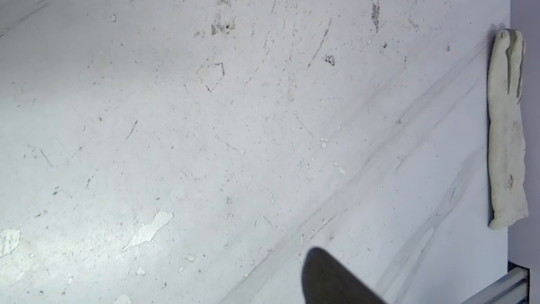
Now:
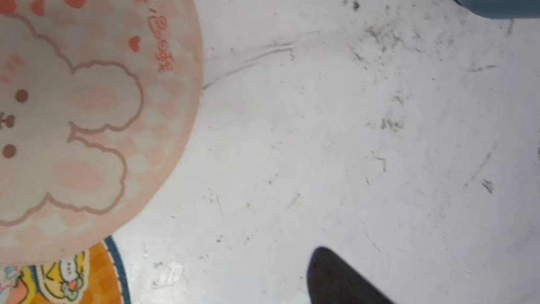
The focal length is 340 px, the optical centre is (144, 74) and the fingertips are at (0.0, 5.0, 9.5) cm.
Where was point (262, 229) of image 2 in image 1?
[103, 167]
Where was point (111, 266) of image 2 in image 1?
out of view
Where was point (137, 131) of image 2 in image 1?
out of view
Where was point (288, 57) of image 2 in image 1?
out of view
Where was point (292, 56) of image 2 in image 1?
out of view
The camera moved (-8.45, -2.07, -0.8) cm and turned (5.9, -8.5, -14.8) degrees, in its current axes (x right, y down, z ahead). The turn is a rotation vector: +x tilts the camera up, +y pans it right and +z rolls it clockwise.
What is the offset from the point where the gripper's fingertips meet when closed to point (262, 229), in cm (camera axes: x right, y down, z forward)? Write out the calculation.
Same point in image 1: (103, 167)
Lens distortion: small
Without the rotation = (103, 167) rotated by (-5.9, 8.5, 14.8) degrees = (125, 197)
Parallax in x = 125 − 262 = -137 px
Pixels from centre = 125 − 144 = -19 px
Depth = (focal length × move right − pixels from centre × move ahead) / parallax = (340 × (-8.45) − (-19) × (-0.8)) / (-137) = (-2873 − 15.2) / (-137) = -2888.2 / (-137) = 21.1 cm
Right of the camera ≈ 7.3 cm
Down from the camera ≈ 9.0 cm
Offset = (right, down, depth) − fingertips = (7.3, 9.0, 21.1) − (0.0, 5.0, 9.5) = (7.3, 4.0, 11.6) cm
Between the fingers? no
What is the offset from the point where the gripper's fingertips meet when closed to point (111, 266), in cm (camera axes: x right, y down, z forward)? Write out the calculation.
Same point in image 1: out of view, so can't triangulate
Depth ≈ 18.0 cm
Right of the camera ≈ -1.7 cm
Down from the camera ≈ 9.5 cm
Offset = (right, down, depth) − fingertips = (-1.7, 9.5, 18.0) − (0.0, 5.0, 9.5) = (-1.7, 4.5, 8.5) cm
Between the fingers? no
